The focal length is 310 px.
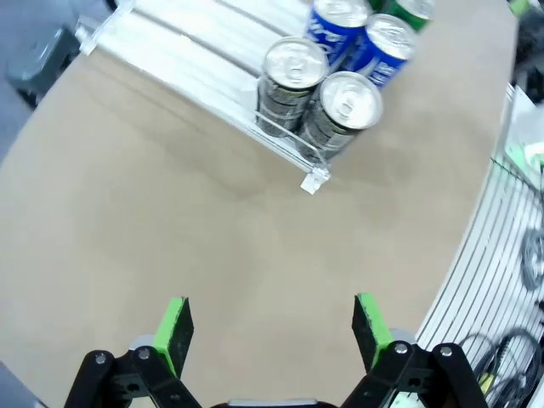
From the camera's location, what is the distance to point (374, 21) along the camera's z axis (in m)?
0.226

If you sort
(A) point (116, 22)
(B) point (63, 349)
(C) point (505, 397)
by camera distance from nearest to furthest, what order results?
(B) point (63, 349)
(A) point (116, 22)
(C) point (505, 397)

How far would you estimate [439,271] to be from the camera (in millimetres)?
363

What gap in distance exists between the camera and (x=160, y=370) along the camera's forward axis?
0.284 feet

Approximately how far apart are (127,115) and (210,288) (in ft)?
0.750

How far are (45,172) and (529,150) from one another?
946 millimetres

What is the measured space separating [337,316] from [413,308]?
107 millimetres

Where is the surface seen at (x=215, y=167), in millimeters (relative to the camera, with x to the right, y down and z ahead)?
(-65, -44, 341)

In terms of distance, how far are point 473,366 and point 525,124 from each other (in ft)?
1.888

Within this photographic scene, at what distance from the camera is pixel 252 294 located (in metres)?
0.330

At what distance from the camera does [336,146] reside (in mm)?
280

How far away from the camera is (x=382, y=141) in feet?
1.220

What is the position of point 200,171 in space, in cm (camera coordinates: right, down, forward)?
(-8.2, -3.9, 33.8)

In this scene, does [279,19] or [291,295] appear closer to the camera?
[291,295]

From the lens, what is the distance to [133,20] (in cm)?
34.2

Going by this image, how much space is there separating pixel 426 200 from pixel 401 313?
151 mm

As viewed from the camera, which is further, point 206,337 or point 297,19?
point 297,19

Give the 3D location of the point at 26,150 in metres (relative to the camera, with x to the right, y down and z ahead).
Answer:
(-0.330, -0.075, 0.310)

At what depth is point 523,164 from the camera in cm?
55.5

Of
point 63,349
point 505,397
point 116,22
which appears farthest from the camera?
point 505,397

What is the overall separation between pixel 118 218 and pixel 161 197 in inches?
2.22

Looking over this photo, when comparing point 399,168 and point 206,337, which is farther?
point 399,168

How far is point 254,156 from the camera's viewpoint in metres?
0.348
